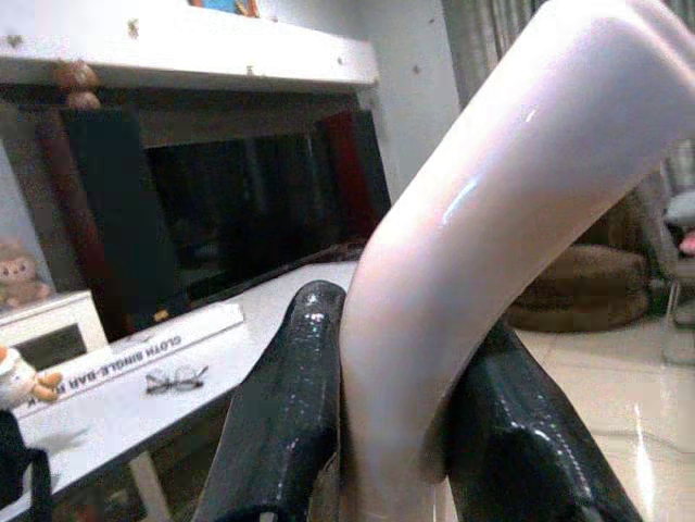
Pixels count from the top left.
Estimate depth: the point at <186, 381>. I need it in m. 0.843
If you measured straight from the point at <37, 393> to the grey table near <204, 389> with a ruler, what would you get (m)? 0.254
